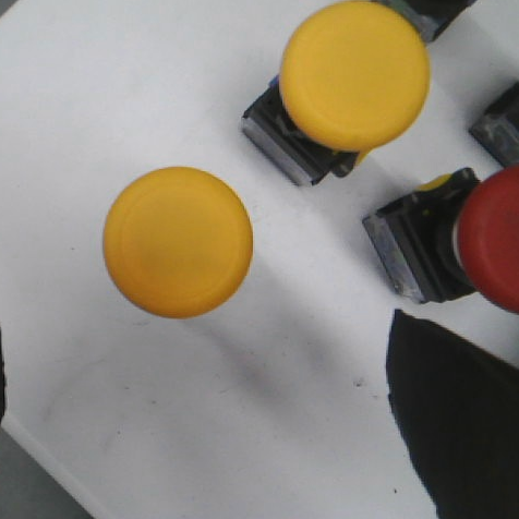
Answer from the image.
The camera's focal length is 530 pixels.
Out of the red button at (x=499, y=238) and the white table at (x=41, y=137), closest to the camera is the red button.
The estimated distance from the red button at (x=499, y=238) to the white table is six inches.
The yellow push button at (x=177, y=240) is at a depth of five inches.
